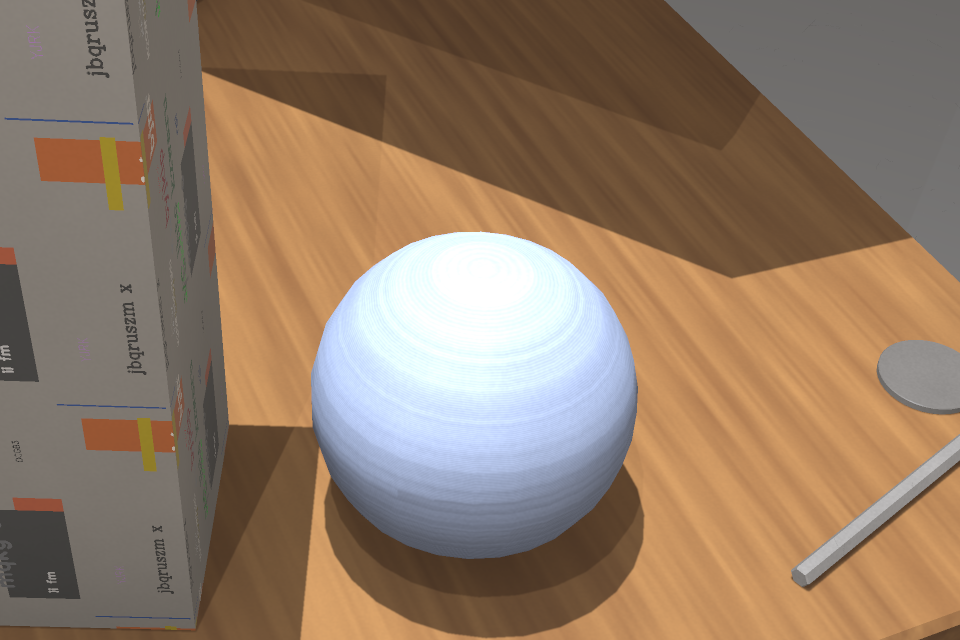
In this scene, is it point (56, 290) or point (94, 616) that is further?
point (94, 616)

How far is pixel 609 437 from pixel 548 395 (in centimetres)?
1.8

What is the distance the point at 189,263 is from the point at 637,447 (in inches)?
4.76

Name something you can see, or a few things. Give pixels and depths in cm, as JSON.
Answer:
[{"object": "ball", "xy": [474, 395], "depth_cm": 26.9}]

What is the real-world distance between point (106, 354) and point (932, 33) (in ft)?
6.323

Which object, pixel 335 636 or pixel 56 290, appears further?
pixel 335 636

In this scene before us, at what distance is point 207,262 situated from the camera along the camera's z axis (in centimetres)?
29.3

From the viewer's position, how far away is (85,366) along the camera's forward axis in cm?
24.7

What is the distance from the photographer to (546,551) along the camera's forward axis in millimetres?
316

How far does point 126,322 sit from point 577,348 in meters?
0.084

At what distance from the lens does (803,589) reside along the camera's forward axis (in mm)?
312

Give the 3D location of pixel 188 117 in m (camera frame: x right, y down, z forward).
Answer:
(-0.052, -0.036, 0.263)

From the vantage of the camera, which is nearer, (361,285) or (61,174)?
(61,174)

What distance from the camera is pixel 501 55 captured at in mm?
470

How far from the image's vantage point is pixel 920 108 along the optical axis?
1858 mm

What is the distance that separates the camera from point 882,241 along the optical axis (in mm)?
406

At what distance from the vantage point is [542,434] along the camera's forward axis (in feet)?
0.894

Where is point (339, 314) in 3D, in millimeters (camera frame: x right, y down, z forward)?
(-28, -1, 290)
